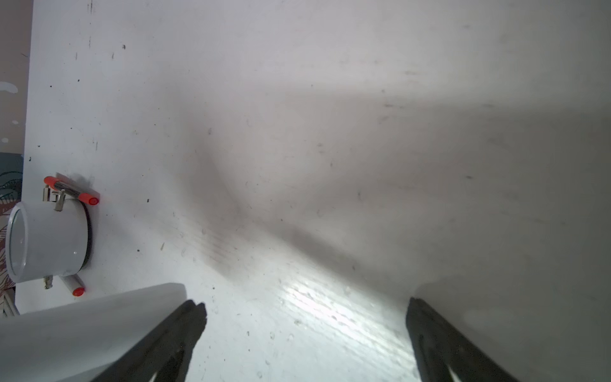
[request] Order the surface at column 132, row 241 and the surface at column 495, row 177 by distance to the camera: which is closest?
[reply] The nearer one is the surface at column 495, row 177.
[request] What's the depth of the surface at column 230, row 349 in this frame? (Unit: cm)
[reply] It's roughly 15.2 centimetres from the lens.
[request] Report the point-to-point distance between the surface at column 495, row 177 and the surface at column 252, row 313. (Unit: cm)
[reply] roughly 14.9 centimetres
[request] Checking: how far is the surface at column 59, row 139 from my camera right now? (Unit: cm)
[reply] I'd say 29.8 centimetres.
